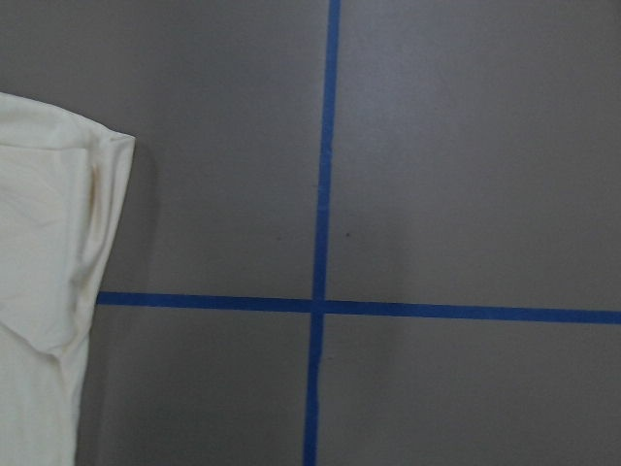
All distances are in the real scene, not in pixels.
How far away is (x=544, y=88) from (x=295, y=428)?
34.0 centimetres

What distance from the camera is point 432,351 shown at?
0.341m

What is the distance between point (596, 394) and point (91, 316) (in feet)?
1.264

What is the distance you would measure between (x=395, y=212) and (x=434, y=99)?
10.2 cm

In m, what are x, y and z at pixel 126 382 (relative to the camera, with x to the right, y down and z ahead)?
(-0.139, 0.113, 0.337)

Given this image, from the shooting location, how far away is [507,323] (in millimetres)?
344

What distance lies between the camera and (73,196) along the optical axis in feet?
1.142

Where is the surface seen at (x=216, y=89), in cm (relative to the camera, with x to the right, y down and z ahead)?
(-8.0, -11.9, 37.7)

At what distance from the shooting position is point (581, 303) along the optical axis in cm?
34.7

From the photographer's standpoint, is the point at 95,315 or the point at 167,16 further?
the point at 167,16

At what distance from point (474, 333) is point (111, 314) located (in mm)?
280

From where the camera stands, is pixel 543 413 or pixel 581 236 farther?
pixel 581 236

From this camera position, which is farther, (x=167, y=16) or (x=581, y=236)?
(x=167, y=16)

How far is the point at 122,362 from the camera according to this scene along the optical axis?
340mm

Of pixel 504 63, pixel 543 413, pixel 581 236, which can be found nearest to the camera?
pixel 543 413

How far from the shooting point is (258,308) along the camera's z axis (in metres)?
0.346

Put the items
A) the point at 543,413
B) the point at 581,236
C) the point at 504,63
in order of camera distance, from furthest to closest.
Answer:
1. the point at 504,63
2. the point at 581,236
3. the point at 543,413

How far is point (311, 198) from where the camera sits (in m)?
0.361

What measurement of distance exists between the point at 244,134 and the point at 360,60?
11.7 cm

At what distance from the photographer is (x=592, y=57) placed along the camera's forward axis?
38.1 centimetres

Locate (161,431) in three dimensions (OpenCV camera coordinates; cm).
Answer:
(-11.1, 14.8, 33.1)

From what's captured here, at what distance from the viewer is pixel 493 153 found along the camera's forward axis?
36.7 centimetres

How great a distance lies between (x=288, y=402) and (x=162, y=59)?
29.9 centimetres
